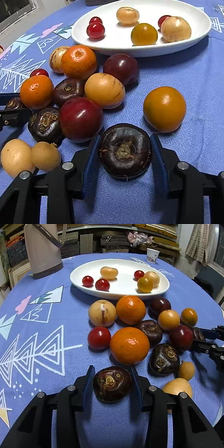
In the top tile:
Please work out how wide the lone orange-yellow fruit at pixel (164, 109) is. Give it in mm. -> ~38 mm.
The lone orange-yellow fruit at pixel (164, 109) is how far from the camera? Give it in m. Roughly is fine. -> ~0.11 m.
